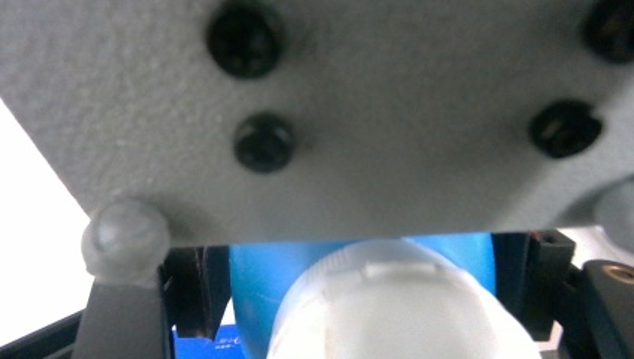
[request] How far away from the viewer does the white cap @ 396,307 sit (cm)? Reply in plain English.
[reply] Its depth is about 5.6 cm.
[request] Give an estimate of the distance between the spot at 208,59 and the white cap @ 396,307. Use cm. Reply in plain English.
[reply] 4.8 cm or so.
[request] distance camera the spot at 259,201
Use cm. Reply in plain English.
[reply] The depth is 4.7 cm.
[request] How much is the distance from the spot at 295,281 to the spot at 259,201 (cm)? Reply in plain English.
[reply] Estimated: 3.0 cm.
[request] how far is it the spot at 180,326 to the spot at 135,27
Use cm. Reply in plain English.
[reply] About 6.5 cm apart.
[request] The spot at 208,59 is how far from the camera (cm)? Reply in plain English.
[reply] Estimated at 3.4 cm.
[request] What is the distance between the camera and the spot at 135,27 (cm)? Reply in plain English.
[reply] Depth: 3.2 cm.
